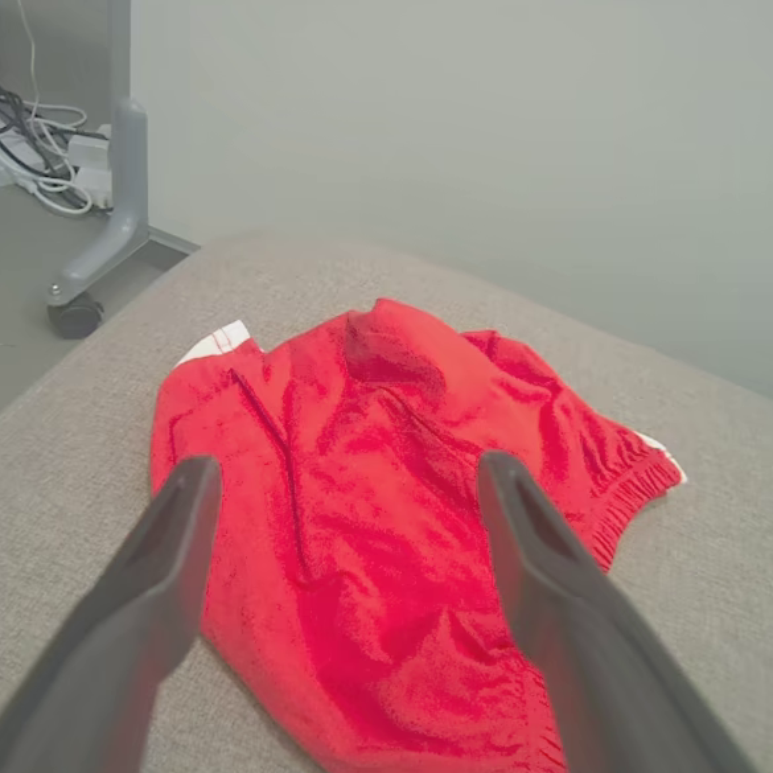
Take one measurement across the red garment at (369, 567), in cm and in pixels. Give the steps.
True span ≈ 17.2 cm
Edges: (301, 745), (459, 332)
Span in the image = √((459 - 301)² + (745 - 332)²) = 442 px
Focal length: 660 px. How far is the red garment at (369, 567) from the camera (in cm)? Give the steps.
Distance = focal length × true span / span in the image = 660 × 17.2 / 442 = 25.7 cm
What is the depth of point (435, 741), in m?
0.202
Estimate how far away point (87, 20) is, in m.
1.583
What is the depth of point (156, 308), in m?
0.386
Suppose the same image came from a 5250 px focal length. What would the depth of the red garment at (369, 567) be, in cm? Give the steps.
Distance = focal length × true span / span in the image = 5250 × 17.2 / 442 = 204.3 cm
